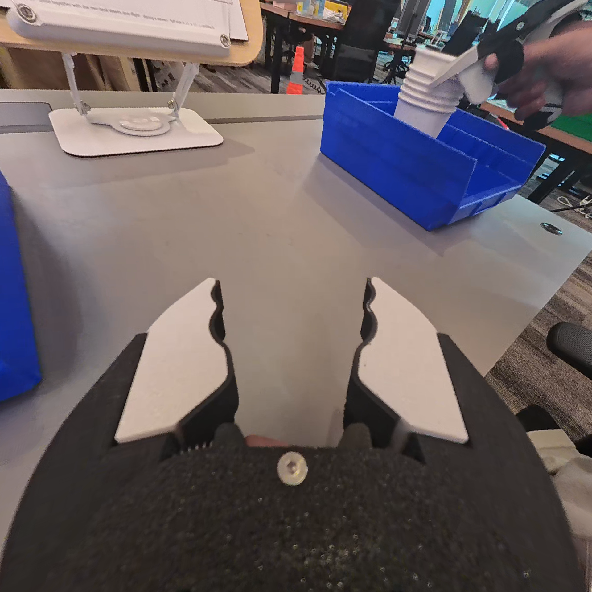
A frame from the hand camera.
- Can you tell if pixel (52,213) is closer to the camera than pixel (156,490)?
= no
- What's the distance from my viewpoint to pixel (227,39) in cm? Roughly is fine.
= 31
- Depth check: is pixel (33,449) in front of pixel (107,11) from the camera's point of view?
= yes
- Please tell me the depth of pixel (342,224) as seen from the camera. Answer in cm. Roughly is fine.
= 34
- Determine the distance from pixel (33,449) to pixel (107,11). Answer in cm. Roughly is fine.
= 40
- Between pixel (342,224) and pixel (266,26), how far is it in cm? Roughly is fine.
= 453
- Let me know the depth of pixel (266,26). Answer in cm. Roughly is fine.
= 326
- how far pixel (52,213) from pixel (227,39)
Answer in cm. Roughly is fine.
= 30
